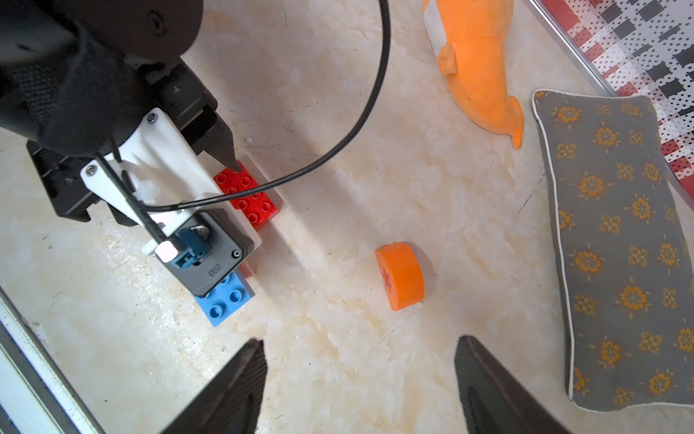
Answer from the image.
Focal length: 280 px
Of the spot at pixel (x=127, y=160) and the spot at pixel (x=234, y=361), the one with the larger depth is the spot at pixel (x=127, y=160).
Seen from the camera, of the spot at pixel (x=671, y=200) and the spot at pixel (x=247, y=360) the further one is the spot at pixel (x=671, y=200).
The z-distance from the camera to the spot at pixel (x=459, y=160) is 35 cm.
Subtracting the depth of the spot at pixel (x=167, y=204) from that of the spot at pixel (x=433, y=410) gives 15 cm.
